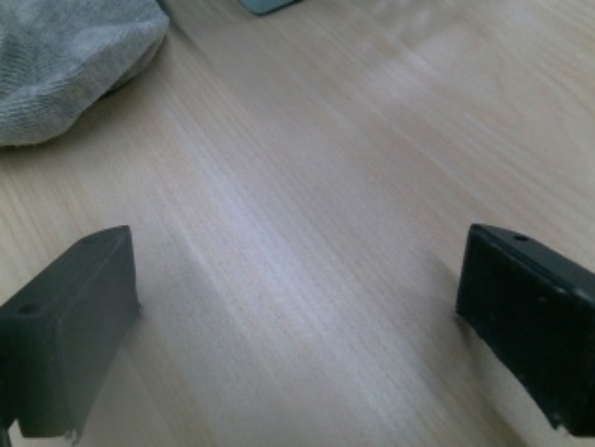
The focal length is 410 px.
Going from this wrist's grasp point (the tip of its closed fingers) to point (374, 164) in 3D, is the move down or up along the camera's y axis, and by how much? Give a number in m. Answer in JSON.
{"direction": "up", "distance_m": 0.024}

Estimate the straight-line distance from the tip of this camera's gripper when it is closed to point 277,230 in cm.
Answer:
0.6

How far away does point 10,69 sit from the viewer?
0.373 feet

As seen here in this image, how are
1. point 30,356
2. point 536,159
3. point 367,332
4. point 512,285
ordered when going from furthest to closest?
point 536,159 > point 367,332 > point 512,285 > point 30,356

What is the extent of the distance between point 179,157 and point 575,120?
0.127m

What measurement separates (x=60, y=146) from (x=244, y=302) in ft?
0.260

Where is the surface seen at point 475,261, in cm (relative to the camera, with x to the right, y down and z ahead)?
(3.6, 0.8, 8.7)

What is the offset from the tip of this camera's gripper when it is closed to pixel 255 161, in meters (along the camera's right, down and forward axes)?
(-0.012, -0.026, 0.011)

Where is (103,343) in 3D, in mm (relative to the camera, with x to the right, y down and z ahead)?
(-34, 21, 67)

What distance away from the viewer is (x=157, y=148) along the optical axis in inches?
4.88

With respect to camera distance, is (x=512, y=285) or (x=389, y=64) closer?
(x=512, y=285)

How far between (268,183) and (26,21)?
0.316ft

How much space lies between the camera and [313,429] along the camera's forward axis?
9.0 cm

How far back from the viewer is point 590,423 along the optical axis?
0.066 meters

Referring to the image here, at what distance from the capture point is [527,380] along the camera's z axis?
0.076 metres

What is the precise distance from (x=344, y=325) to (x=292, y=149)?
5.6 centimetres

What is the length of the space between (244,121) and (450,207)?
68 mm

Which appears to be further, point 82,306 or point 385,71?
point 385,71

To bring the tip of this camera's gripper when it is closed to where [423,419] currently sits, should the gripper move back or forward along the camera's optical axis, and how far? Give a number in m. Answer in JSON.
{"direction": "back", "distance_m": 0.020}

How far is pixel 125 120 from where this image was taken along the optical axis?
0.422ft

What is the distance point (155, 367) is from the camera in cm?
9.4

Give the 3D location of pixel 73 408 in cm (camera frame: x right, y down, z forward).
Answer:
(-3.3, 2.8, 5.7)

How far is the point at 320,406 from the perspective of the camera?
3.63 inches

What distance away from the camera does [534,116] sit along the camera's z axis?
0.137 m

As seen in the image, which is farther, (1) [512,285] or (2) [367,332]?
(2) [367,332]

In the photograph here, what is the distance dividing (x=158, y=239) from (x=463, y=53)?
125 millimetres

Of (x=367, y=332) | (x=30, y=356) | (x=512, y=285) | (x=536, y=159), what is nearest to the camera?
(x=30, y=356)
